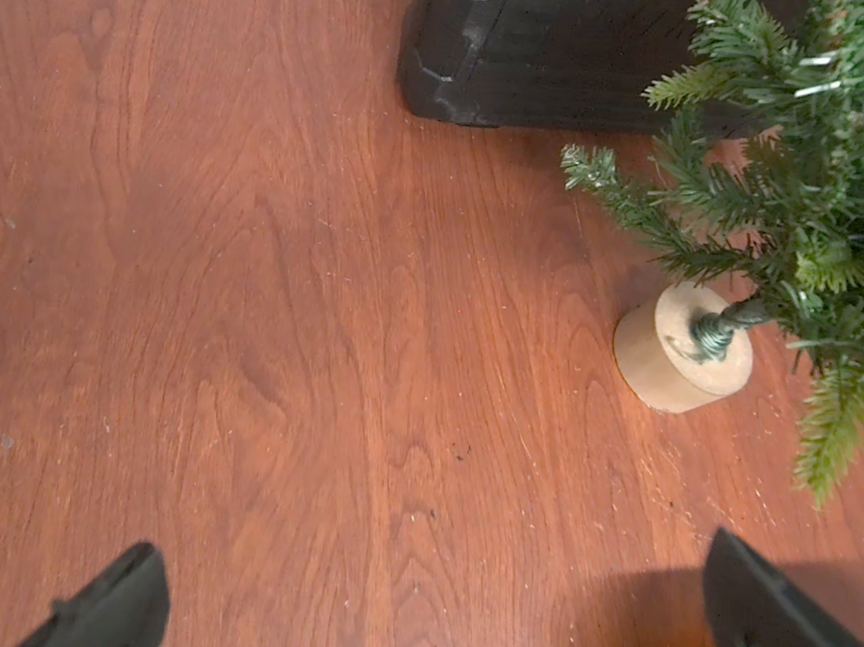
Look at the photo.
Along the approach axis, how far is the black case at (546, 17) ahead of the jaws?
307 mm
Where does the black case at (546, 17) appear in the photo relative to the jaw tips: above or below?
above
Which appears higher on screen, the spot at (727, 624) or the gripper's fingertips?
the gripper's fingertips
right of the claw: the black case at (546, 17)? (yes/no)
yes
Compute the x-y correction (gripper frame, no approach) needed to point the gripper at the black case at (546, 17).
right by 67 mm, up by 50 mm
